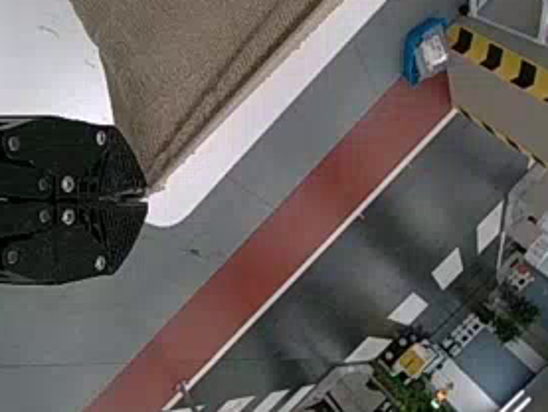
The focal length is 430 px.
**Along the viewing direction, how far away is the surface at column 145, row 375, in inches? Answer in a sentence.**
The camera is separated from the surface at column 145, row 375 by 107.9 in.

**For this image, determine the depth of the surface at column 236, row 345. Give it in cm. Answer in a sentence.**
The surface at column 236, row 345 is at a depth of 339.3 cm.

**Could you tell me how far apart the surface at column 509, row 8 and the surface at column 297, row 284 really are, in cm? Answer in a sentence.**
Between the surface at column 509, row 8 and the surface at column 297, row 284, the distance is 228.3 cm.

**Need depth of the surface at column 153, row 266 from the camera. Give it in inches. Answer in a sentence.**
Measured from the camera, the surface at column 153, row 266 is 81.3 in away.

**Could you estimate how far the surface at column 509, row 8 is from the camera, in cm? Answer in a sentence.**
The range from the camera to the surface at column 509, row 8 is 212.8 cm.

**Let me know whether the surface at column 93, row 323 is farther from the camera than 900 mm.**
yes

